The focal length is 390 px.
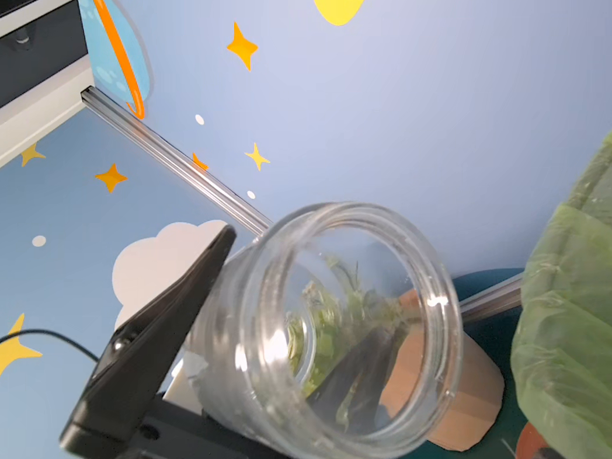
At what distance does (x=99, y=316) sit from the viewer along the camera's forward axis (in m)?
0.723

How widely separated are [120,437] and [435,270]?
117 mm

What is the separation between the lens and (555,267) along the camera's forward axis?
0.200 metres

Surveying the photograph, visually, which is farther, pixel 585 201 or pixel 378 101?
pixel 378 101

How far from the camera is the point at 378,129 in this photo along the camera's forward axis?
56.7cm

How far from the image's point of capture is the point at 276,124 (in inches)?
26.10

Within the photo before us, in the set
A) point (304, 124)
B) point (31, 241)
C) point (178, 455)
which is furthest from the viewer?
point (31, 241)

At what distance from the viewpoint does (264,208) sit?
0.827m

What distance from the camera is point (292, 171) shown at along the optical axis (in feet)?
2.350

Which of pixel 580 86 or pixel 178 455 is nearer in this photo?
pixel 178 455

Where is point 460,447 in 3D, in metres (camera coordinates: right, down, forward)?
(0.236, 0.308, 0.569)

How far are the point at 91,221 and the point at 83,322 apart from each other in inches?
7.26

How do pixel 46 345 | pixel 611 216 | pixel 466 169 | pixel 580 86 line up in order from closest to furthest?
pixel 611 216 < pixel 580 86 < pixel 466 169 < pixel 46 345

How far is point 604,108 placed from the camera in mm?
408

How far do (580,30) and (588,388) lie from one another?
1.182 ft

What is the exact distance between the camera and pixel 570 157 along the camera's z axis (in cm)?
45.6

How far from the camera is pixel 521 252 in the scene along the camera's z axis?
1.882ft

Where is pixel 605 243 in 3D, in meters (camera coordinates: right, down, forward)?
(0.159, 0.007, 0.199)

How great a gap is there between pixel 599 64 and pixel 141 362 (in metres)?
0.474

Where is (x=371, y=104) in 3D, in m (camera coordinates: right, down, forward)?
(0.091, -0.160, 0.548)

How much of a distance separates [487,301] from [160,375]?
0.618 meters

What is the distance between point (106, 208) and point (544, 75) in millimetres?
767

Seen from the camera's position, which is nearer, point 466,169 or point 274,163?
point 466,169
